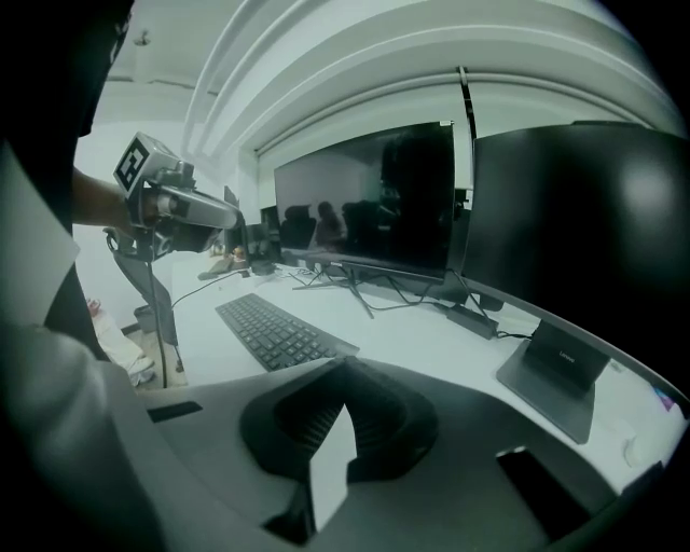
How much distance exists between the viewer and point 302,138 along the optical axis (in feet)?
3.256

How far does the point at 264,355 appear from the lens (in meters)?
0.261

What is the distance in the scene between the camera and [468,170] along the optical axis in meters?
0.527

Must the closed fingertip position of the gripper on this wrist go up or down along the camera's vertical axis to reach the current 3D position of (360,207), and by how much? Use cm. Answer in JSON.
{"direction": "up", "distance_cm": 23.4}

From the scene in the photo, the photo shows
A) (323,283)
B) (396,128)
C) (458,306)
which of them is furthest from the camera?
(323,283)

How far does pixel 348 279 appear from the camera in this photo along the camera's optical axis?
602 mm

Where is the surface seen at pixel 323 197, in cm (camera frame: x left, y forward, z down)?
(6.9, 46.5, -23.8)

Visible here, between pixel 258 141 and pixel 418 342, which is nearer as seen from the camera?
pixel 418 342

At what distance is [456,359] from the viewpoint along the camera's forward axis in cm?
25.9

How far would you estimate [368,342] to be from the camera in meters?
0.325

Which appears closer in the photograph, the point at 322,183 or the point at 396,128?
the point at 396,128

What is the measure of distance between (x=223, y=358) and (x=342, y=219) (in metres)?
0.443

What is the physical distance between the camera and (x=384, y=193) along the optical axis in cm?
36.5

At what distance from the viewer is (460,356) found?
0.265m

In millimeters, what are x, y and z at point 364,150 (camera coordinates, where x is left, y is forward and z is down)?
(-47, 352, -319)

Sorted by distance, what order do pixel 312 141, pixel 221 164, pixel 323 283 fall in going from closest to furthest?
pixel 323 283 < pixel 312 141 < pixel 221 164

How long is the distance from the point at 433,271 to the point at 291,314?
1.242 ft

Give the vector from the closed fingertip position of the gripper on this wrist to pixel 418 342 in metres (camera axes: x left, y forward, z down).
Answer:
(-0.161, 0.210, 0.089)

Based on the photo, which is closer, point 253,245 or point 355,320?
point 355,320

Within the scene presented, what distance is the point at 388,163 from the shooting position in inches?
13.13

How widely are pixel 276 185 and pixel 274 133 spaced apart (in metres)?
1.032

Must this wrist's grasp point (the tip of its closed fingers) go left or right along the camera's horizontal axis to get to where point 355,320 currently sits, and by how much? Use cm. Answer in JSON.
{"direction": "right", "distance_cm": 2.9}

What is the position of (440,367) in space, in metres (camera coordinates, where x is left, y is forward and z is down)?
(-0.170, 0.248, 0.165)

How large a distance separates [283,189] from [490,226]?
65.1 centimetres

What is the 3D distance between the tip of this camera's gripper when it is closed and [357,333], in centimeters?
25.9

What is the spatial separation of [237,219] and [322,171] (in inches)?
14.20

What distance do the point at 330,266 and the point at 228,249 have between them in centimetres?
50.3
